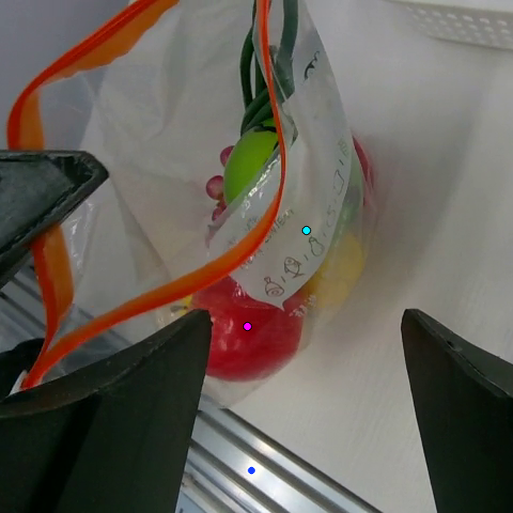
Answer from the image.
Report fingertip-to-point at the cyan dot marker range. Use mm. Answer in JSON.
{"result_mm": 60}
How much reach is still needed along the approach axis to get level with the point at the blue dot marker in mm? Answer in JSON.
{"result_mm": 14}
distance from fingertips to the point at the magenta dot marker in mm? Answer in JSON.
{"result_mm": 92}
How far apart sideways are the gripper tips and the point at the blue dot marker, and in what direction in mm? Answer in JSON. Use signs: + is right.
{"right_mm": -54}
